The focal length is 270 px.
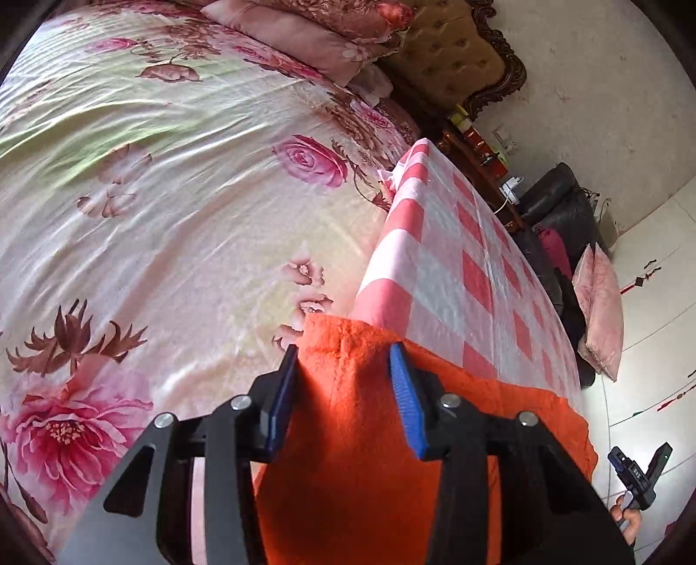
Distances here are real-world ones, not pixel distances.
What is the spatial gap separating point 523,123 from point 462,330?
1471mm

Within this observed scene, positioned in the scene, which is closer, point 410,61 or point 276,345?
point 276,345

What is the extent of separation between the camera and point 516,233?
1.035 m

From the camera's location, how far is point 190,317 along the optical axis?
7.40 inches

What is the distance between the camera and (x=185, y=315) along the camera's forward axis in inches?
7.33

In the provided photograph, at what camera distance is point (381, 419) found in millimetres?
99

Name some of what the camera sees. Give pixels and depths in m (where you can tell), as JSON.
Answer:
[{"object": "tufted headboard", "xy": [457, 57]}, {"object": "pink cushion", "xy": [600, 313]}, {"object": "dark chair", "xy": [561, 204], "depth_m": 1.000}, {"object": "pink-and-white checked cloth", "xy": [452, 278], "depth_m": 0.210}, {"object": "orange fleece pants", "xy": [348, 434], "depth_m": 0.090}, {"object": "floral bedspread", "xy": [173, 195], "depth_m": 0.215}]

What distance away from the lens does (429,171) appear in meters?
0.310

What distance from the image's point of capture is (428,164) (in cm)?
32.6

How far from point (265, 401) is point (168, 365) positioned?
137mm

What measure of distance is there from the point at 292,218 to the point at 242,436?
269 millimetres

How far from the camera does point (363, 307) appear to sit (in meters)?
0.148

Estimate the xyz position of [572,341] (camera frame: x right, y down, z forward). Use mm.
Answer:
(921, 228, 797)

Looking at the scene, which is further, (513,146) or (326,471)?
(513,146)

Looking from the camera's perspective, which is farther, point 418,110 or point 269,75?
point 418,110

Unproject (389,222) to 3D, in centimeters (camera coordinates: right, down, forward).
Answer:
(3.4, -5.1, 21.1)

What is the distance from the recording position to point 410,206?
0.736 feet

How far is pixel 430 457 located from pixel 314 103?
62.4 centimetres
